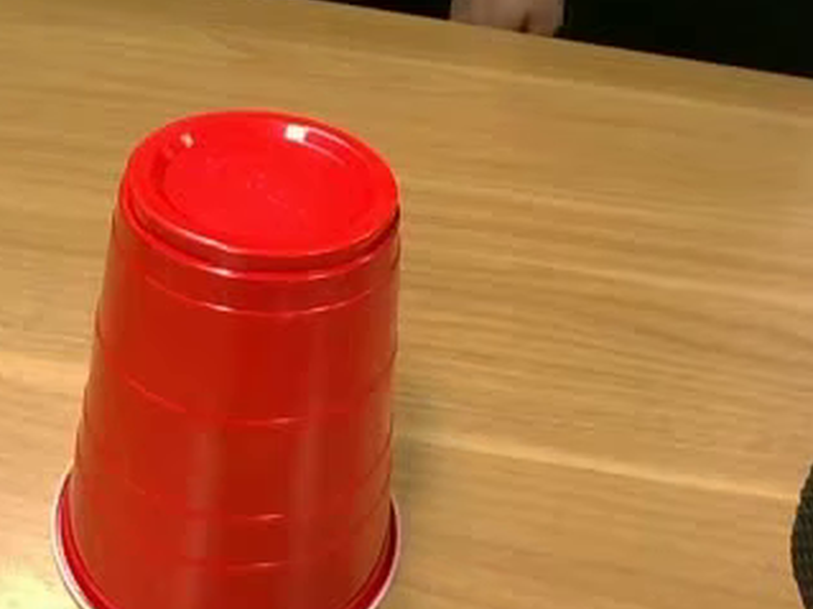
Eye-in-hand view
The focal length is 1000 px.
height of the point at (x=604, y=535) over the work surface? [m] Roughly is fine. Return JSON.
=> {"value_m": 0.00}
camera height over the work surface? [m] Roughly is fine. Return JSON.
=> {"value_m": 0.23}
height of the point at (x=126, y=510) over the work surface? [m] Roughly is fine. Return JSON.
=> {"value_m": 0.04}
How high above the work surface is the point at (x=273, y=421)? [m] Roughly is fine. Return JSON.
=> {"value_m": 0.08}
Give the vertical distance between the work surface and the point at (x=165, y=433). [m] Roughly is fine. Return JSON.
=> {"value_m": 0.07}
